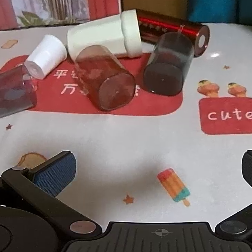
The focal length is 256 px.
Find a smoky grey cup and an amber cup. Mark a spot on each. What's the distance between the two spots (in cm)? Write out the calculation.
Smoky grey cup: pixel (169, 68), depth: about 36.7 cm
Amber cup: pixel (105, 77), depth: about 34.0 cm
Difference across the image: about 8.9 cm
Depth difference = 36.7 - 34.0 = 2.7 cm
Straight-line distance = sqrt(difference across the image^2 + depth difference^2) = sqrt(8.9^2 + 2.7^2) = 9.3 cm
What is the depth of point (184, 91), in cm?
40.5
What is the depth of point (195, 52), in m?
0.467
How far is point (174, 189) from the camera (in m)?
0.269
